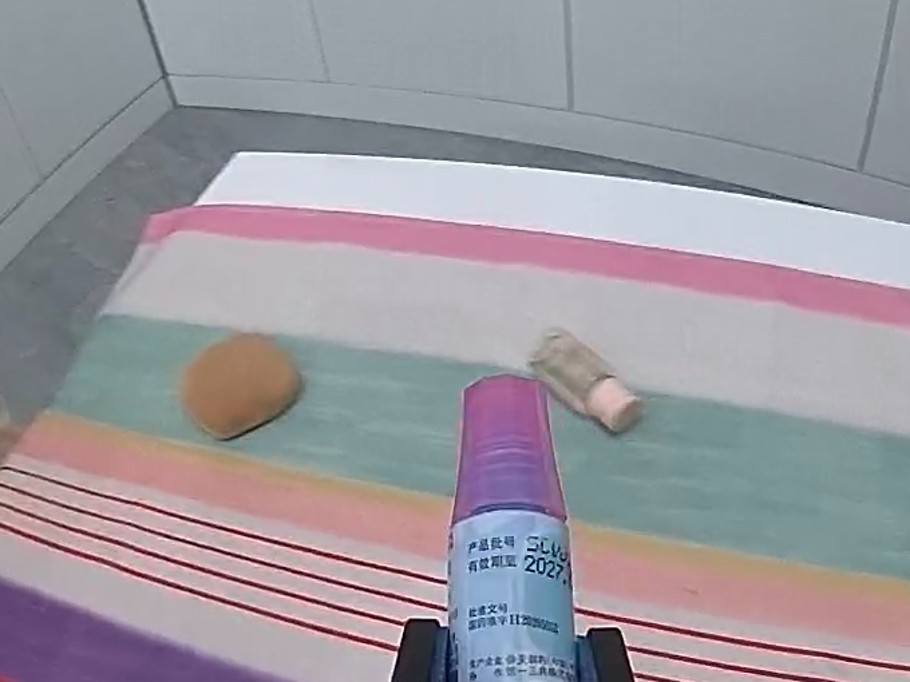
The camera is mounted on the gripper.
Query: With fake shallow focus locked on the nearest part of the scene, which of the purple cap seen at (510, 449) or the small bottle seen at (588, 379) would look crisper?
Result: the purple cap
Query: Using only one horizontal arrow key, which one, right or left, walks a crosshair from the purple cap seen at (510, 449) onto the sponge?
Result: left
Query: If image x increased to the left instead, would the x of the sponge minus the x of the purple cap seen at (510, 449) be negative or positive?
Result: positive
